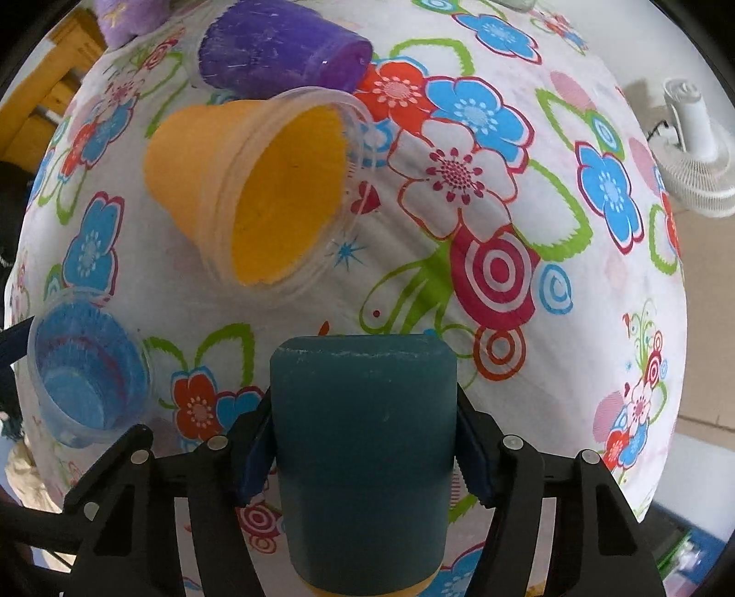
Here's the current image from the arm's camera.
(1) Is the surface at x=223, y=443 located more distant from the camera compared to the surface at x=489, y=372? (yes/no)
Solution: No
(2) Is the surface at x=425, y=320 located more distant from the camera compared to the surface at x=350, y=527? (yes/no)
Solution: Yes
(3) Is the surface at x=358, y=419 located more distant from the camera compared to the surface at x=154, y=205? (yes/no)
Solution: No
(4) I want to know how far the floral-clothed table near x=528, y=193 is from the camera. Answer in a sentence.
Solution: The camera's distance to the floral-clothed table near x=528, y=193 comes out to 12.8 centimeters.
